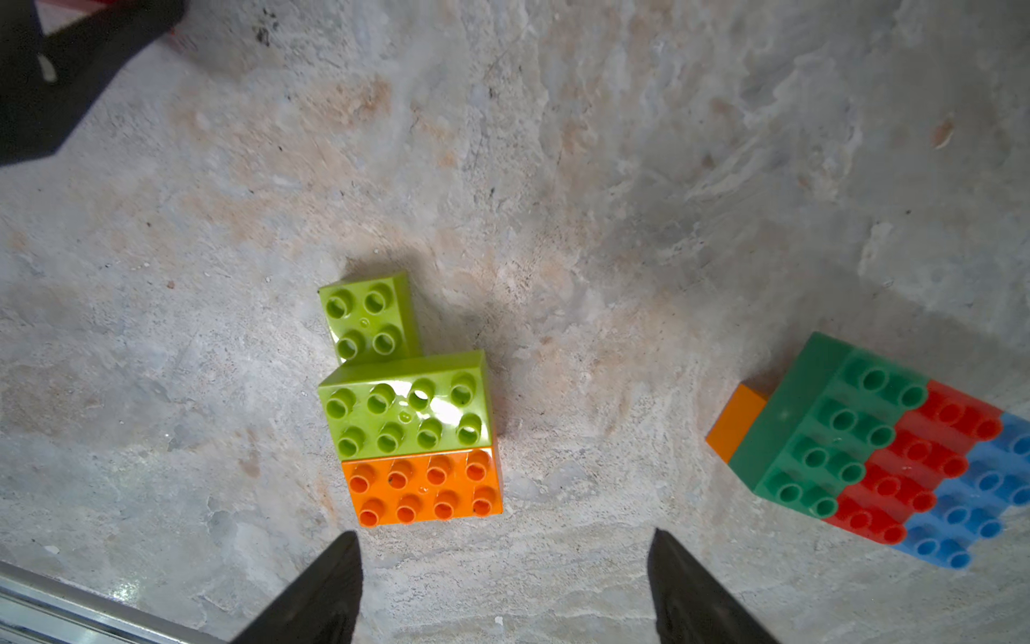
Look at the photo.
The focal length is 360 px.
the orange lego brick seen at (x=441, y=486) overall length - 6.3 cm
distance camera to the orange lego brick seen at (x=441, y=486) - 14.6 cm
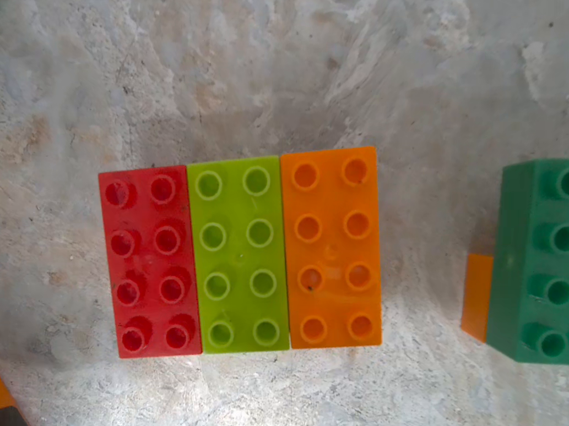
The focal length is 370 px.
distance camera to the orange lego brick seen at (x=328, y=179) - 12.4 cm
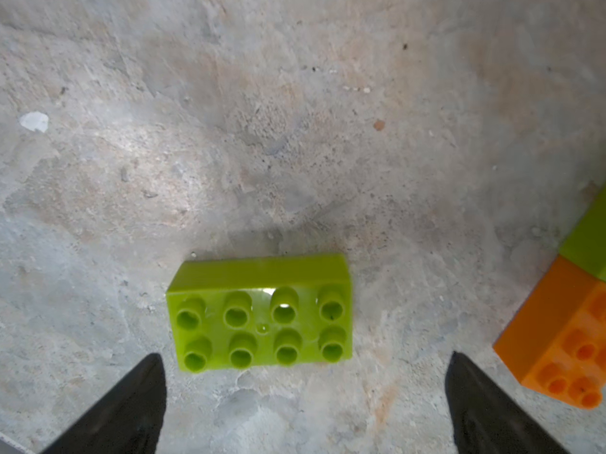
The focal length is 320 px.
distance camera to the lime lego brick seen at (x=255, y=311) - 11.3 cm
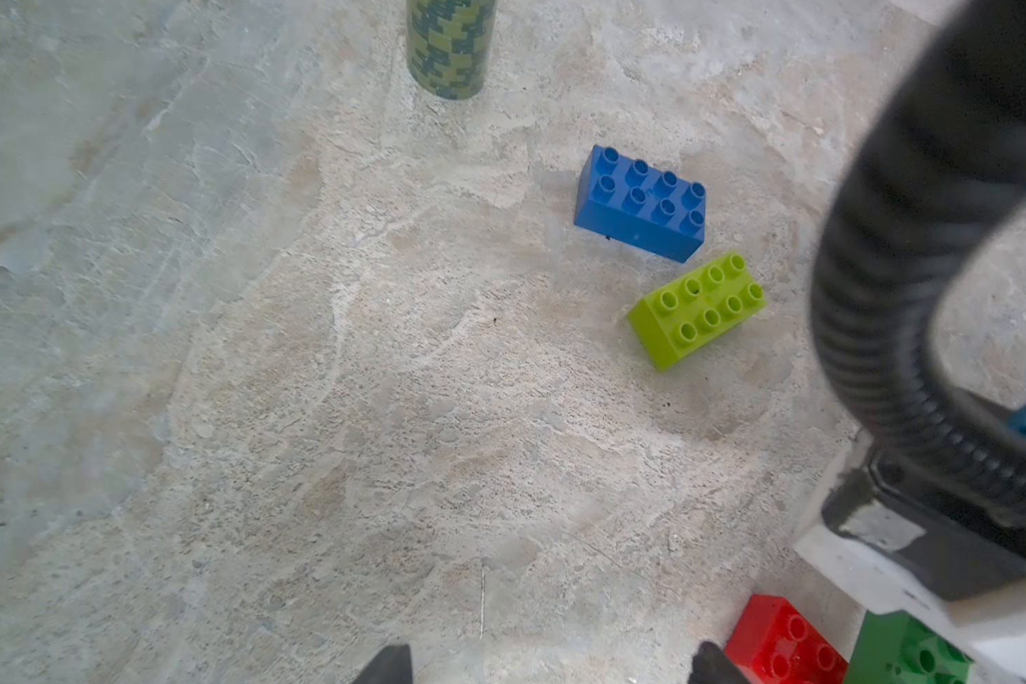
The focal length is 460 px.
distance camera to the blue brick seen at (x=640, y=207) - 21.7 cm
